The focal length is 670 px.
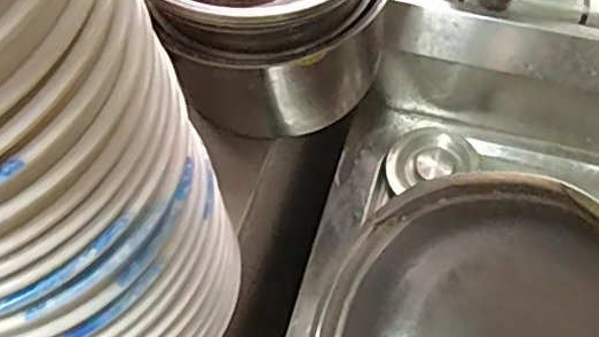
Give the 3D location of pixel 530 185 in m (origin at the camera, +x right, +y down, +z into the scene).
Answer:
(0.127, 0.009, 0.356)

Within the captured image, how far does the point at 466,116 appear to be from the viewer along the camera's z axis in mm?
622

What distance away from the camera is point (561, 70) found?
1.712 ft

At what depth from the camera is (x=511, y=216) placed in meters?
0.390

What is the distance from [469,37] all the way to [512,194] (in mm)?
211

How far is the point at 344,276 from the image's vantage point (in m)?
0.428

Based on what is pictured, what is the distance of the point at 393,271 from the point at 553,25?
0.803 ft

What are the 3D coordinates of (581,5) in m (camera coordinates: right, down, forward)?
(0.223, -0.129, 0.502)

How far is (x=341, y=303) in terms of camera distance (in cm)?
43.0

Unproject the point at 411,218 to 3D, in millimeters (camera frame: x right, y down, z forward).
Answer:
(70, 30, 413)

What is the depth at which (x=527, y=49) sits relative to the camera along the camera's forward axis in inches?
20.65

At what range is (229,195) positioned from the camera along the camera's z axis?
0.485 meters

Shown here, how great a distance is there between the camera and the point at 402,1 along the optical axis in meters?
0.540

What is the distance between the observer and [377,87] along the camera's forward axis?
632mm
